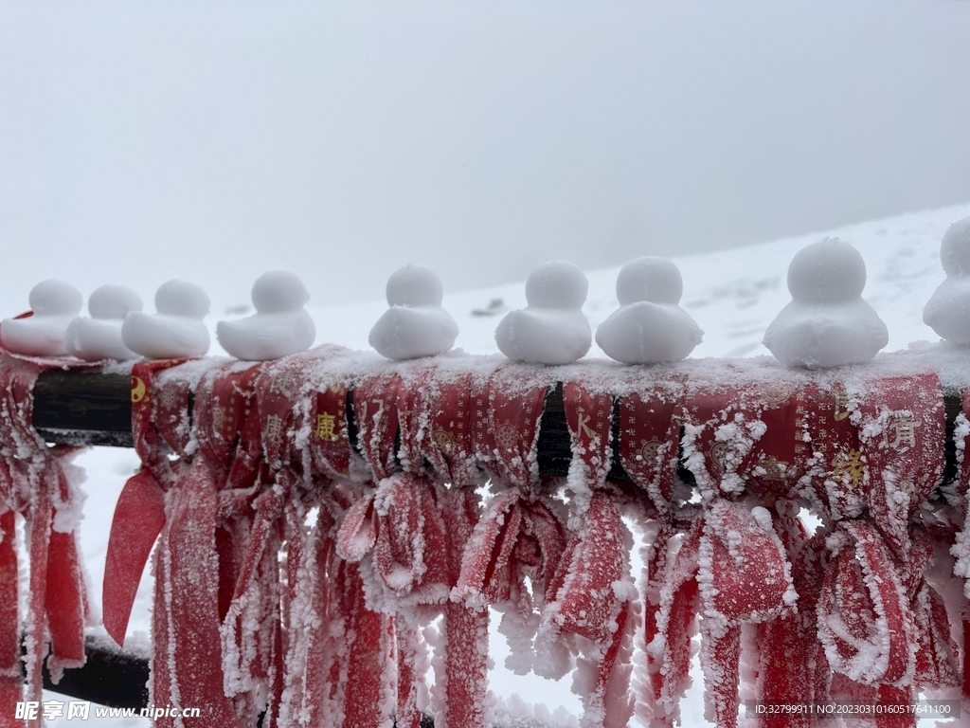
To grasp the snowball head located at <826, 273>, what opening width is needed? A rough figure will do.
4 cm.
